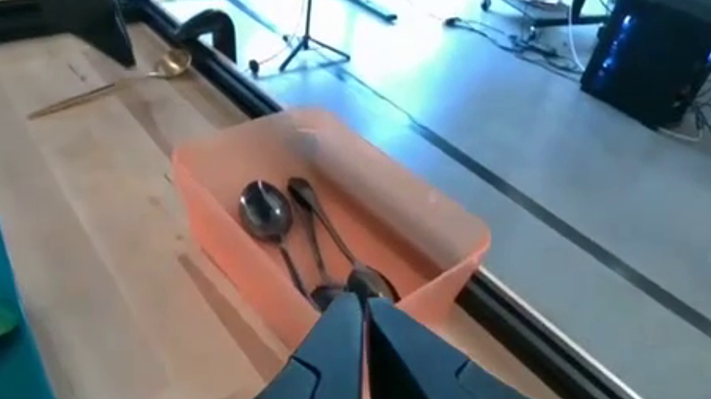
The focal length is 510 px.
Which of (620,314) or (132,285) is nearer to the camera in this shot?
(132,285)

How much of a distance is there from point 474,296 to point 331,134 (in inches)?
6.39

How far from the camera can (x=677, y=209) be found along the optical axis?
2.054 m

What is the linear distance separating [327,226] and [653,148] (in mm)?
2454

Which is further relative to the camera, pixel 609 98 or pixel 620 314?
pixel 609 98

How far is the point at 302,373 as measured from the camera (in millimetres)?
68

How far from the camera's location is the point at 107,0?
401 mm

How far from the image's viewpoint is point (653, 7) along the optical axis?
246.7cm

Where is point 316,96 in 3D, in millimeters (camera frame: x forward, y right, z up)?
(2341, -180, 466)

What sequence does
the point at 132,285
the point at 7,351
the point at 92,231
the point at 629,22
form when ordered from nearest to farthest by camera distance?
the point at 7,351 < the point at 132,285 < the point at 92,231 < the point at 629,22

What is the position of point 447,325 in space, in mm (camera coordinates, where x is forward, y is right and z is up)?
(339, 61, -85)

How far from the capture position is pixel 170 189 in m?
0.405

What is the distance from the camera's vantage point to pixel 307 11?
271.6cm

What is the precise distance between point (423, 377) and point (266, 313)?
256 millimetres

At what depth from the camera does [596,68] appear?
275.0 cm

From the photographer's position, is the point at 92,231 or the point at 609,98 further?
the point at 609,98

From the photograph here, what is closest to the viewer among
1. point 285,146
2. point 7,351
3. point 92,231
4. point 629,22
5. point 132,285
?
point 7,351

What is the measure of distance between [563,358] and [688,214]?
2.076 metres

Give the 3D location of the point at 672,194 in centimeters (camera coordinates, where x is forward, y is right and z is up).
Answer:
(213.8, 128.4, 1.9)

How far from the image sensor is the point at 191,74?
0.555 m

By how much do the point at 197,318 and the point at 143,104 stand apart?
10.69 inches

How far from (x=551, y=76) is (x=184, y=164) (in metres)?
2.851

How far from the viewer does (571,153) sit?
226.6 centimetres
